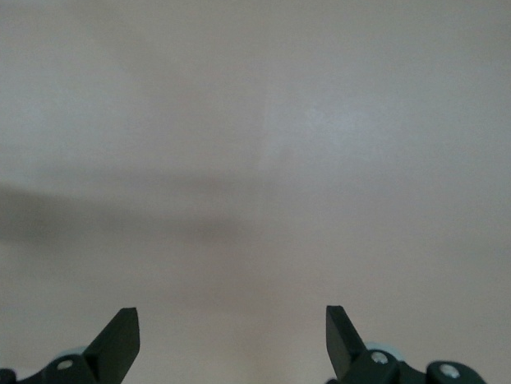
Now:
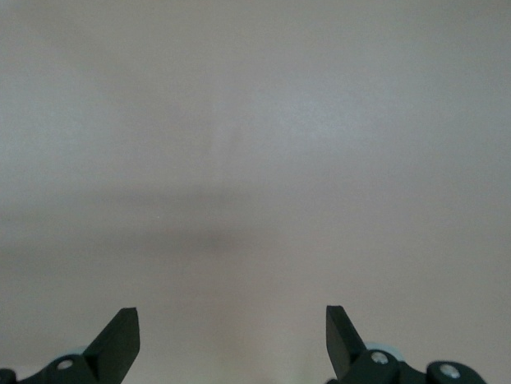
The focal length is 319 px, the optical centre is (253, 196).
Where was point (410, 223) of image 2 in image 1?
[461, 257]
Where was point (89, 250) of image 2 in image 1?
[121, 258]
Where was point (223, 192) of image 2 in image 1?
[266, 210]
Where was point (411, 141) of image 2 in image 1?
[470, 173]
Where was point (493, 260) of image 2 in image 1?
out of view
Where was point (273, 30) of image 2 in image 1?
[335, 44]
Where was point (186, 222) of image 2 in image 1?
[225, 238]
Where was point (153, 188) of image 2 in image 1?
[193, 200]
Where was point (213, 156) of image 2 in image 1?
[259, 172]
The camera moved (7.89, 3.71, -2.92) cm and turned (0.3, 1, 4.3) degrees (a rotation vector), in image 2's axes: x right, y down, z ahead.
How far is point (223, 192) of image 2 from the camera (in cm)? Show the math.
In image 1: (266, 210)
Lens distortion: small
With the camera's turn undone = (266, 210) rotated by (-0.3, -1, -4.3) degrees = (262, 211)
Disparity in x = 262 − 223 = 39 px
Pixels from centre = 262 − 253 = 9 px
Depth = (focal length × move right − pixels from centre × move ahead) / disparity = (319 × 7.89 − 9 × (-2.92)) / 39 = (2516.91 − (-26.28)) / 39 = 2543.19 / 39 = 65.2 cm
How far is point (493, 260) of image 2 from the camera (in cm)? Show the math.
In image 1: out of view, so can't triangulate
Estimated depth ≈ 64.7 cm
